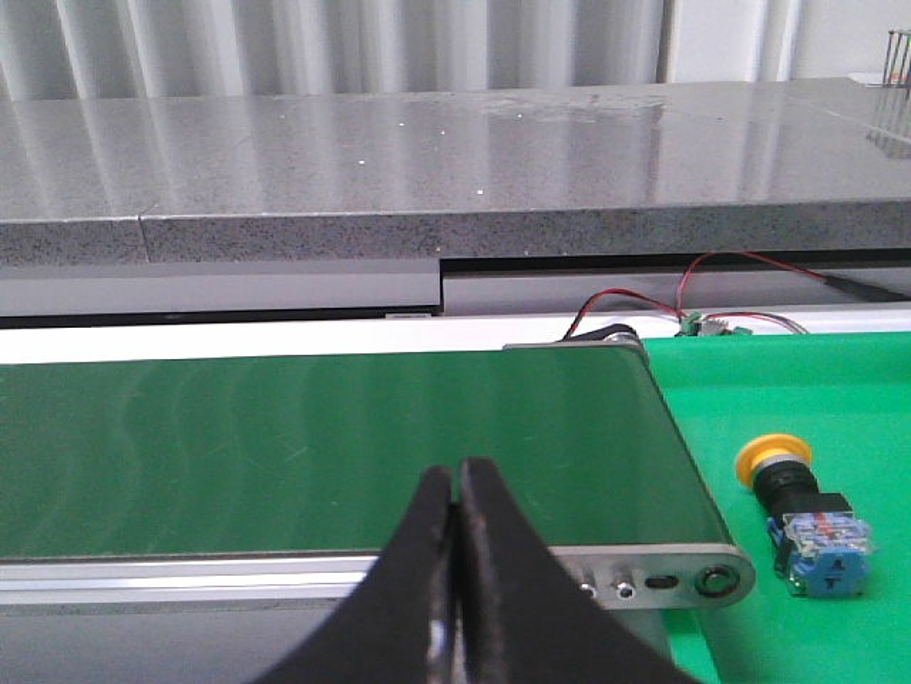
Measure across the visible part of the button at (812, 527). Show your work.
Actual size ≈ 8.1 cm
Endpoints: (776, 433), (840, 597)
Apparent size = √((840 - 776)² + (597 - 433)²) = 176 px
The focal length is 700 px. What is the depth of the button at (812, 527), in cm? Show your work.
Depth = focal length · actual size / apparent size = 700 · 8.1 / 176 = 32.2 cm
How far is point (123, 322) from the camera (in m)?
0.586
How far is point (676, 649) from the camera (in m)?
0.261
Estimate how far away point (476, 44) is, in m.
0.981
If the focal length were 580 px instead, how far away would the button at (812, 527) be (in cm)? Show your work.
Depth = focal length · actual size / apparent size = 580 · 8.1 / 176 = 26.7 cm
